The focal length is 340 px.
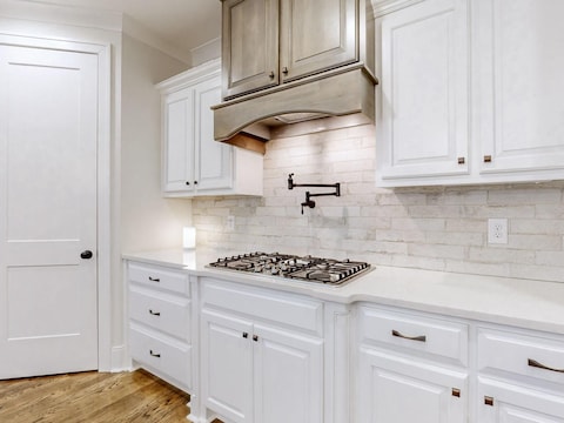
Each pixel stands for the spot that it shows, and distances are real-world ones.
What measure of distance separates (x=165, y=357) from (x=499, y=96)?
2417 millimetres

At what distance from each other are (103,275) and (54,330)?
514 mm

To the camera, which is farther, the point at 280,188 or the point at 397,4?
the point at 280,188

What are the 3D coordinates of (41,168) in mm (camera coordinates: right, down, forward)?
(-1736, -313, 2613)

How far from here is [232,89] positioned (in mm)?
2142

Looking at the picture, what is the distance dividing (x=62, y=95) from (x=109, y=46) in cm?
51

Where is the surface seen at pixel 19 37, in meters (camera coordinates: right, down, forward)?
(-1.87, -1.25, 2.59)

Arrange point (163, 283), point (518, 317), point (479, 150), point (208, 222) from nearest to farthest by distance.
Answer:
1. point (518, 317)
2. point (479, 150)
3. point (163, 283)
4. point (208, 222)

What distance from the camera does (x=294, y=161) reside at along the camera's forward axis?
2407 mm

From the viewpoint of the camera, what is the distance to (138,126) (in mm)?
2828

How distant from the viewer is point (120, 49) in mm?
2724

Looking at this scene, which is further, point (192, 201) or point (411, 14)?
point (192, 201)

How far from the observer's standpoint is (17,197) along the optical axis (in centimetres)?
257

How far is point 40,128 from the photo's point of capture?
262 centimetres

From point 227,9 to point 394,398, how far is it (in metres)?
2.34

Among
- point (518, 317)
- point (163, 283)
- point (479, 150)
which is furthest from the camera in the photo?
point (163, 283)

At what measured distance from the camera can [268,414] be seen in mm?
1662

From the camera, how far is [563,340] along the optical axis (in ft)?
3.24

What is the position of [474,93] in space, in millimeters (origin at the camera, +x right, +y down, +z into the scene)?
(841, -516, 1405)

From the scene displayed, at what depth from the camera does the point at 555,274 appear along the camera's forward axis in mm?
1465

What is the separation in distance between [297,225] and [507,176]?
1.37 m

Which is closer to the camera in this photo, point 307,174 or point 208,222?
point 307,174

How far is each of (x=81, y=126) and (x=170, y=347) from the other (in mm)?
1757
